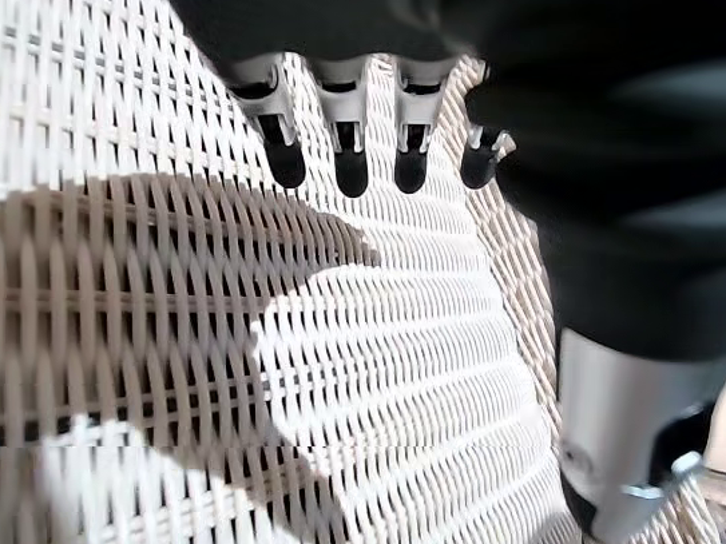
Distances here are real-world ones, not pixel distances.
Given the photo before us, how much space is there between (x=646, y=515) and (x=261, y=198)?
0.150 meters

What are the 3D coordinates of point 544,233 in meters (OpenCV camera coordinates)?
(0.026, -0.005, 0.060)

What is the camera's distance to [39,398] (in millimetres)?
89

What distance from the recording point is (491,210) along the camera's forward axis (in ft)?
0.977

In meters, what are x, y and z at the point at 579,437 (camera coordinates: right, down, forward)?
(0.037, 0.029, 0.071)

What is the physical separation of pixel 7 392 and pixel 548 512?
0.815 feet

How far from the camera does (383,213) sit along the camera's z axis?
22.6 cm

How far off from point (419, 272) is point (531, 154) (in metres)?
0.174

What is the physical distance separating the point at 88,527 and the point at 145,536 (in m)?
0.012

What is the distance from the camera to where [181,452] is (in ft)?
0.347

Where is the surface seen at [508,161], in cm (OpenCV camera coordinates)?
(2.1, -1.6, 6.3)

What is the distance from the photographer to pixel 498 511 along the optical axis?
200 millimetres

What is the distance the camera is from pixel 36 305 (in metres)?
0.095

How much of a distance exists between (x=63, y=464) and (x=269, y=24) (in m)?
0.097

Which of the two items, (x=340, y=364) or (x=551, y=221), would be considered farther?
(x=340, y=364)

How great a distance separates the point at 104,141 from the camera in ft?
0.415

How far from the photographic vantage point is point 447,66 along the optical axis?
0.333ft

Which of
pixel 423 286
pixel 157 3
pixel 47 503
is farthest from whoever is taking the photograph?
pixel 423 286

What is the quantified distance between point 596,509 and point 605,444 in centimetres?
1.7

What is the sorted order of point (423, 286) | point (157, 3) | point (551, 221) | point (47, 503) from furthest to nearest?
point (423, 286) > point (157, 3) > point (47, 503) > point (551, 221)

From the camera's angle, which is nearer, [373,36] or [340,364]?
[373,36]

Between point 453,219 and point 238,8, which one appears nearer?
point 238,8

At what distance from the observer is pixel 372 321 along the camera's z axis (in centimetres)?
18.9
